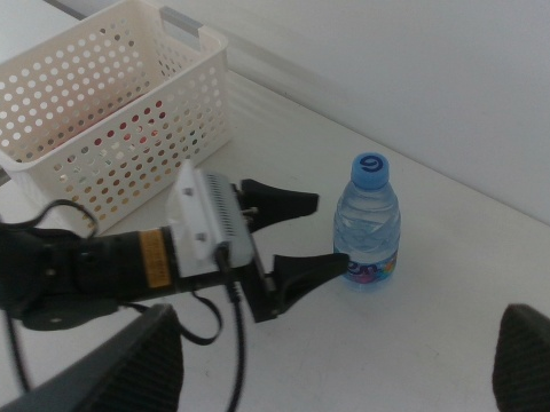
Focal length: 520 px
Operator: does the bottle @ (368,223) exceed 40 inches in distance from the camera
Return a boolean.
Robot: false
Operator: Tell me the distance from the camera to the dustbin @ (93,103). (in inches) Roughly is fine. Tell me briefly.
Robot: About 28 inches from the camera.
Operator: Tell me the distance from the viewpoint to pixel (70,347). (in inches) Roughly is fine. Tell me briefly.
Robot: Somewhere near 21 inches.
